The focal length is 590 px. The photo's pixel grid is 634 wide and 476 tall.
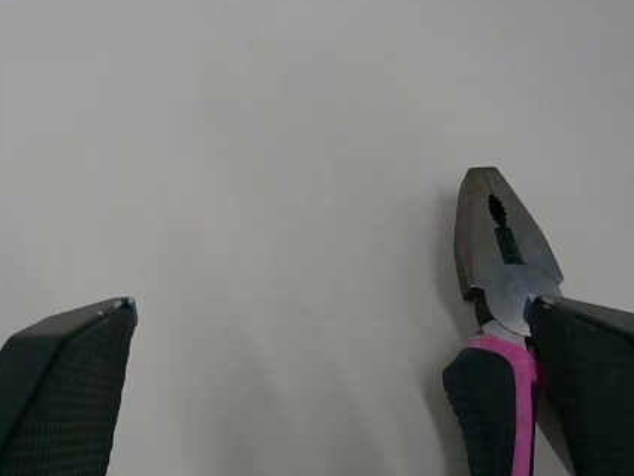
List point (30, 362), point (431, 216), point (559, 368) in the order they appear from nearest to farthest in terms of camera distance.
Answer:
point (30, 362), point (559, 368), point (431, 216)

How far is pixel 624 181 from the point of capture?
216 mm

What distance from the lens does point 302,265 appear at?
19.7 centimetres

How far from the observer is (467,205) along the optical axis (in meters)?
0.182

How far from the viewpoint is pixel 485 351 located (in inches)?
6.14

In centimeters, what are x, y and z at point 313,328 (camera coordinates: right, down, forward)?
(-0.2, 2.9, 18.7)

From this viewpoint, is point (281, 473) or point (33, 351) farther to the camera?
point (281, 473)

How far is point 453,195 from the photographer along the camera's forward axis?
0.207m

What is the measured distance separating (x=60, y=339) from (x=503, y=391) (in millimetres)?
114

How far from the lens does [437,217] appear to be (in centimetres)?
20.6

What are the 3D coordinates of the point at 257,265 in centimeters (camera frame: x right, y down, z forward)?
(-2.0, 0.9, 19.6)

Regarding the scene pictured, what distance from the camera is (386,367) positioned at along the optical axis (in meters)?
0.182

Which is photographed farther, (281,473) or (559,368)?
(281,473)

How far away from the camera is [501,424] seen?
0.147 meters

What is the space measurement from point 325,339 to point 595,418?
4.30 inches

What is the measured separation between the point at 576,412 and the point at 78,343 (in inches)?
2.82

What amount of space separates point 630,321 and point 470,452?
8.1cm

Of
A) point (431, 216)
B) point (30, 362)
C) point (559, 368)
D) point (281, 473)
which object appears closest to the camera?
point (30, 362)

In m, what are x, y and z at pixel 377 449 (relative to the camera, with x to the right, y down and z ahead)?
(0.017, 0.061, 0.170)

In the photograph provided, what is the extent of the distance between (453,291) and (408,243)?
2.2 cm

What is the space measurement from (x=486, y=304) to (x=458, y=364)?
0.018 metres

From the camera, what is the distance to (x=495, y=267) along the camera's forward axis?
16.9 centimetres
